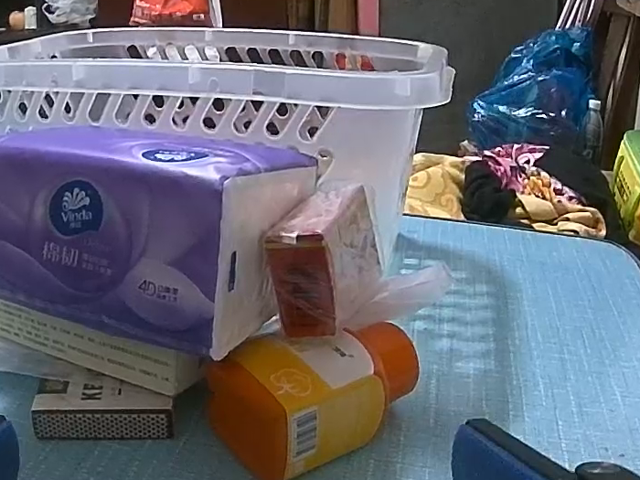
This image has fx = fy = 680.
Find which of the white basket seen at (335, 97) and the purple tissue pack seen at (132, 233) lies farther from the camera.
the white basket
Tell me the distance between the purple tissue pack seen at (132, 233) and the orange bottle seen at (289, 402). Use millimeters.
78 mm
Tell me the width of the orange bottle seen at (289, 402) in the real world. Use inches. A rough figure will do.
2 in
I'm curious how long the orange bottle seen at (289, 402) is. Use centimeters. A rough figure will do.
8 cm
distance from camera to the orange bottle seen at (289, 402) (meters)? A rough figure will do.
0.23 m
